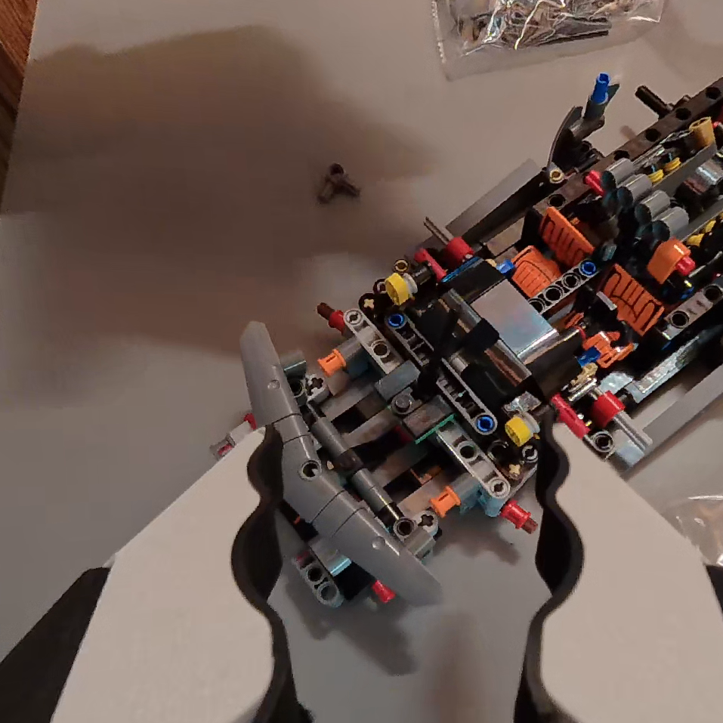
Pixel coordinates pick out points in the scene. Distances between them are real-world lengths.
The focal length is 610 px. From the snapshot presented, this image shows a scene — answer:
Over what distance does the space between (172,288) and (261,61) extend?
0.126m

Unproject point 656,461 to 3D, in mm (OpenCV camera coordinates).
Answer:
(109, 39, 213)

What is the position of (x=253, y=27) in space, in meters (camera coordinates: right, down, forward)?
(-0.049, -0.152, 0.340)

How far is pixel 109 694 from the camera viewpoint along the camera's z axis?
0.218 ft

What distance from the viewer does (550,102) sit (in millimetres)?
298

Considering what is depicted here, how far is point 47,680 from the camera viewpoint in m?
0.069

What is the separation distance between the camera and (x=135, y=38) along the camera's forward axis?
344 mm

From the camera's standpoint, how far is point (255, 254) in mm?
278

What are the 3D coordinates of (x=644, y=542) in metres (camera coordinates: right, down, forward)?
(0.045, 0.029, 0.088)

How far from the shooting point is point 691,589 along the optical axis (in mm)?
78

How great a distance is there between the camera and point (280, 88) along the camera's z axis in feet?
1.049

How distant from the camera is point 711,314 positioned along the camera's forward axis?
22.6 centimetres

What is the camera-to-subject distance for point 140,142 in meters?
0.314
